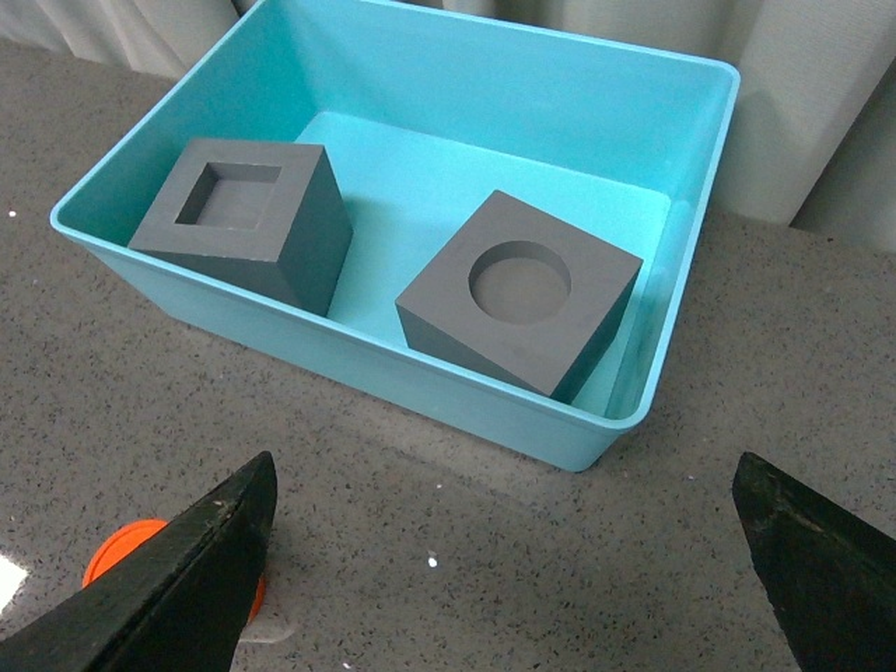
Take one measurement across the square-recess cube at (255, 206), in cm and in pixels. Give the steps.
Physical span: about 11.6 cm
Edge pixels: (168, 176), (348, 240)
Apparent span = sqrt((348 - 168)^2 + (240 - 176)^2) = 191 px
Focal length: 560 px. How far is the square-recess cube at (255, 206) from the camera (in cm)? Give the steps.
Depth = focal length * physical span / apparent span = 560 * 11.6 / 191 = 34.0 cm
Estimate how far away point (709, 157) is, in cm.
29.3
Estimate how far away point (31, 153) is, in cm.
48.0
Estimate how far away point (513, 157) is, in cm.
43.2
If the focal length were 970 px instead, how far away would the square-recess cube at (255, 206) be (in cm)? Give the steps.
Depth = focal length * physical span / apparent span = 970 * 11.6 / 191 = 58.9 cm
